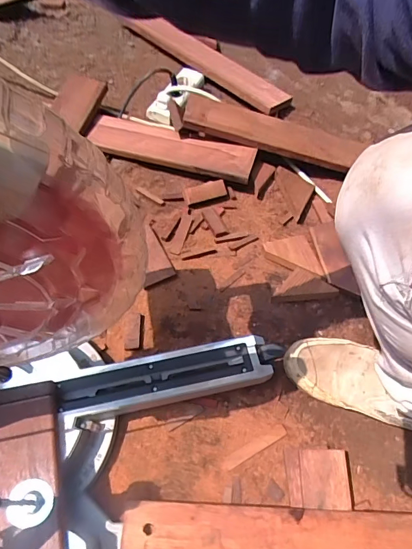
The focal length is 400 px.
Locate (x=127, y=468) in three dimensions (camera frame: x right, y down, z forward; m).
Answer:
(-0.113, 0.283, 0.545)

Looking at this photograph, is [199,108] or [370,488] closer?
[370,488]

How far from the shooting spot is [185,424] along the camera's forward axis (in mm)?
585

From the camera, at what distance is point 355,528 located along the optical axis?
48.1 centimetres

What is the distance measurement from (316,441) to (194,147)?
59.4 cm

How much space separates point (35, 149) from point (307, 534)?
1.722ft

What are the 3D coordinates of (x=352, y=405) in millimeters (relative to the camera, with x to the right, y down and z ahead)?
(217, 196, 568)

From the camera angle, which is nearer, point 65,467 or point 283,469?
point 65,467

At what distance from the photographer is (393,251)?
31.9cm

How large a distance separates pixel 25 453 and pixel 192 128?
64.3 cm

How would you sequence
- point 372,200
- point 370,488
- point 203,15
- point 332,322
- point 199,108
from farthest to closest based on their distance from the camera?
point 199,108 → point 332,322 → point 370,488 → point 372,200 → point 203,15

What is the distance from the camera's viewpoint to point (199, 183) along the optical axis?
836 mm

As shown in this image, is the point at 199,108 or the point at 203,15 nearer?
the point at 203,15

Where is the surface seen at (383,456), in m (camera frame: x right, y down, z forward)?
(0.264, 0.272, 0.562)

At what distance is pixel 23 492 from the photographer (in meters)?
0.448

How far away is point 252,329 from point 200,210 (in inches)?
10.36

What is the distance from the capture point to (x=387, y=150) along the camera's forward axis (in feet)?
1.019

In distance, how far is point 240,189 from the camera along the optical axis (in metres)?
0.831

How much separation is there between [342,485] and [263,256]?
412mm

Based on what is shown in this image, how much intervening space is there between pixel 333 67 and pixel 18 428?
0.513m

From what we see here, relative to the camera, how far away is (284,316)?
69.4cm

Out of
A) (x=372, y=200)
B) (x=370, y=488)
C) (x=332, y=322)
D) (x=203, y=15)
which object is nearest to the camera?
(x=203, y=15)

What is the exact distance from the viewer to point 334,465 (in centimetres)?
53.0
